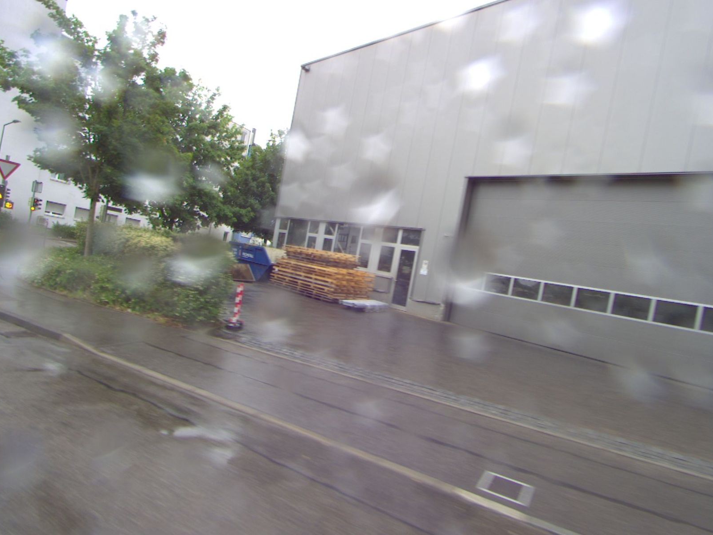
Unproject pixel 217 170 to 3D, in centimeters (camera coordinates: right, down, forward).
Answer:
(-857, -573, 2693)

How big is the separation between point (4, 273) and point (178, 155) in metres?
6.99

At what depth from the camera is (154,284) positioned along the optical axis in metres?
10.7

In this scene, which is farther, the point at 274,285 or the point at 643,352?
the point at 274,285

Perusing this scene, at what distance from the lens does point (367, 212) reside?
61.8ft

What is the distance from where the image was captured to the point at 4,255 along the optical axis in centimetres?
2265

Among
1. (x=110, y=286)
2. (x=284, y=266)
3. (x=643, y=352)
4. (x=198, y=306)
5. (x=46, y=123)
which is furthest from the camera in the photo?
(x=284, y=266)

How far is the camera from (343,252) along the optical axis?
1996cm

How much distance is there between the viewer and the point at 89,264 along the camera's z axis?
1147 cm

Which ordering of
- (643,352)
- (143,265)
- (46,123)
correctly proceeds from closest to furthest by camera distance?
1. (143,265)
2. (643,352)
3. (46,123)

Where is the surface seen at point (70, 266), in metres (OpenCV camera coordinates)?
(-7.23, -0.02, 10.85)

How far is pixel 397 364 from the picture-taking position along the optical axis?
308 inches

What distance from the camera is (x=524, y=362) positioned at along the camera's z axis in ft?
32.9

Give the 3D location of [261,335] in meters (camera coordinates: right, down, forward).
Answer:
(-1.86, 1.27, 8.49)

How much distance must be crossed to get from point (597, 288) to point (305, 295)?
9.59 metres

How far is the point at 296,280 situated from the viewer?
1711 centimetres

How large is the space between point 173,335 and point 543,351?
9.85 m

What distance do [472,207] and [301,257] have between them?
6.58m

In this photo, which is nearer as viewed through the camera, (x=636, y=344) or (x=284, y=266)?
(x=636, y=344)

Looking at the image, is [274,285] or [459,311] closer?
[459,311]

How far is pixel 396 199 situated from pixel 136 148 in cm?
955

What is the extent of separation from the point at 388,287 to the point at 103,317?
1070cm

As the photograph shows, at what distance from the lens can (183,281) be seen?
27.8 feet
